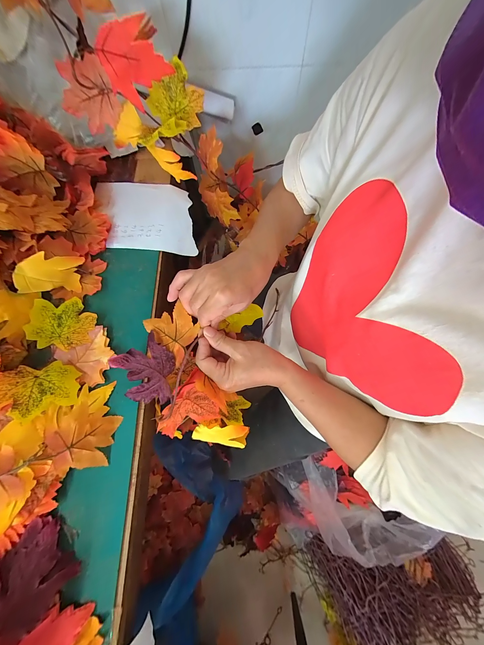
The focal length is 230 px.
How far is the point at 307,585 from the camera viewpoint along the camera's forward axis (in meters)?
0.830

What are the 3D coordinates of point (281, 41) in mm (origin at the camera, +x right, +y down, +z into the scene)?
(90, -643, 519)

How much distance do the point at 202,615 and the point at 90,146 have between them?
4.631ft

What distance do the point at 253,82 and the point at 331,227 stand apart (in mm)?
451

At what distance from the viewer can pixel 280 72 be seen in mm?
459

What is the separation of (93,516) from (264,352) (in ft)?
1.006

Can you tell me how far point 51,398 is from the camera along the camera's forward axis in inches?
11.38

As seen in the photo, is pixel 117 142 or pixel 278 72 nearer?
pixel 117 142

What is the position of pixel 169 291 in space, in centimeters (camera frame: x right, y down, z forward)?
(-9.2, -3.9, 29.0)

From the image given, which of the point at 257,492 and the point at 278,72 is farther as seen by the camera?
the point at 257,492

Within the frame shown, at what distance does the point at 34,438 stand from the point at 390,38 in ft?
1.785

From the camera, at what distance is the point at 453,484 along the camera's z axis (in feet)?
0.631

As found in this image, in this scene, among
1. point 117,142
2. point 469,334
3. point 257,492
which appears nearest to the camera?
point 469,334

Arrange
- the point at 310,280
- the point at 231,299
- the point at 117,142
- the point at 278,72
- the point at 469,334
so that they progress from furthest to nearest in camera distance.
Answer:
the point at 278,72 > the point at 117,142 > the point at 310,280 > the point at 231,299 > the point at 469,334

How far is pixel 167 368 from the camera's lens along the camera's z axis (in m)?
0.289

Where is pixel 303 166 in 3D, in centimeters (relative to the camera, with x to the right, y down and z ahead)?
(8.0, -20.3, 29.5)

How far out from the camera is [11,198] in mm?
320

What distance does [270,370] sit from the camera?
269mm

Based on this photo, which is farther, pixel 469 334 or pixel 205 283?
pixel 205 283

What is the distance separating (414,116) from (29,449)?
0.511 m

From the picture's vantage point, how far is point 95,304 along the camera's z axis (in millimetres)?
364

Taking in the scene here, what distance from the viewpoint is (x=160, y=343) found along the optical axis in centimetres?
30.7
